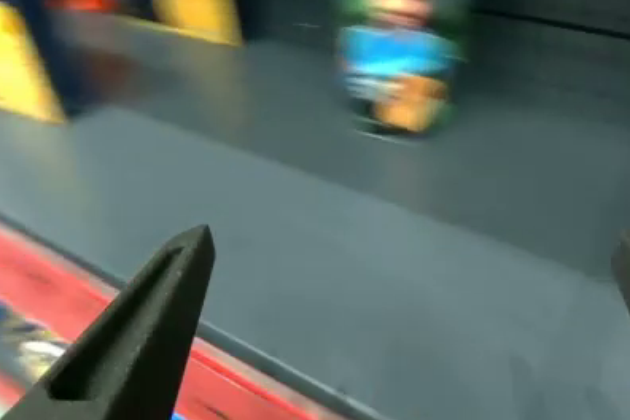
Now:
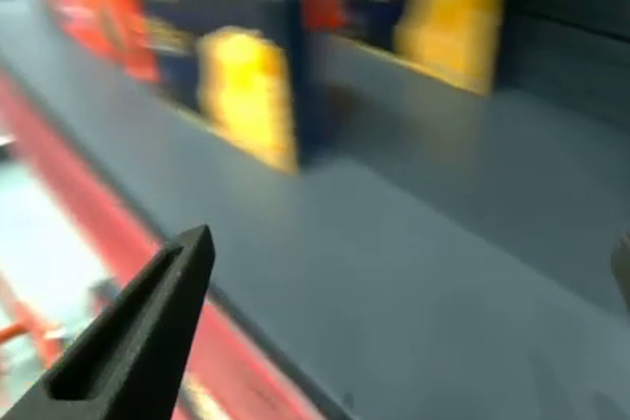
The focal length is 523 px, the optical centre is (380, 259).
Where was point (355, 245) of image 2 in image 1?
[112, 167]
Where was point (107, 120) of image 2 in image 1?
out of view
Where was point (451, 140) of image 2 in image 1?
[208, 83]
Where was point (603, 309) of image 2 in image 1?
[311, 177]
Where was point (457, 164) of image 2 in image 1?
[211, 99]
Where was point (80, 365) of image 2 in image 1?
on the gripper
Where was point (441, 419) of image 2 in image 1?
hidden
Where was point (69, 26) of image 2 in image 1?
out of view
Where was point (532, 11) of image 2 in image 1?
out of view
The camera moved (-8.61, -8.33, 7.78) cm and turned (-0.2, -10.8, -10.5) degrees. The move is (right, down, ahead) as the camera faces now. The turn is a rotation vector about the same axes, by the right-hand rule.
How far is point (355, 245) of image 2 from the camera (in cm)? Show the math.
Match in image 1: (112, 167)
Lens distortion: small
With the camera's turn undone = (112, 167) rotated by (0.2, 10.8, 10.5) degrees = (245, 136)
Shift in x = 245 - 355 = -110 px
Pixels from centre = 245 - 380 = -135 px
Depth = (focal length * move right - pixels from centre * move ahead) / shift = (523 * (-8.61) - (-135) * 7.78) / (-110) = (-4503.03 - (-1050.3)) / (-110) = -3452.73 / (-110) = 31.4 cm
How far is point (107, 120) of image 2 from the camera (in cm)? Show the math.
Match in image 1: out of view, so can't triangulate
Estimated depth ≈ 40.8 cm
